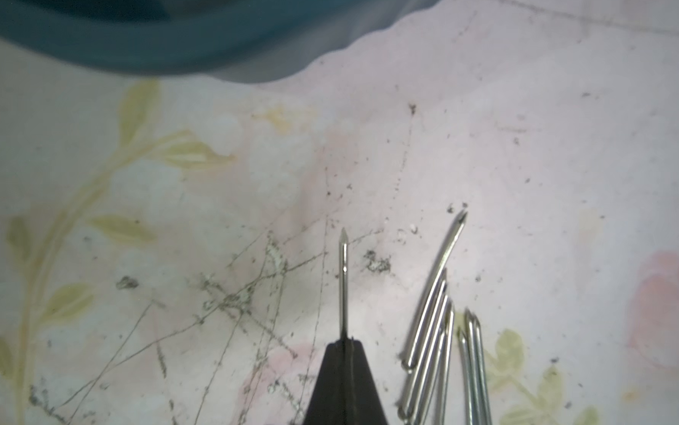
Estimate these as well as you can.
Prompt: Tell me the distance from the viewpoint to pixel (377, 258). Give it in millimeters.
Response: Estimated at 115 mm.

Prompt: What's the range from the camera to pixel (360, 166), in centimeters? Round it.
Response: The depth is 11 cm.

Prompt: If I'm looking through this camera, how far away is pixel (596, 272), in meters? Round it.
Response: I'd estimate 0.12 m.

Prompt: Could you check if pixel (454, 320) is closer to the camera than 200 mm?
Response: yep

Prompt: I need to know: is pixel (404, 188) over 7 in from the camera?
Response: nope

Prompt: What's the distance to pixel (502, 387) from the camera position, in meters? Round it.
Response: It's 0.13 m away.

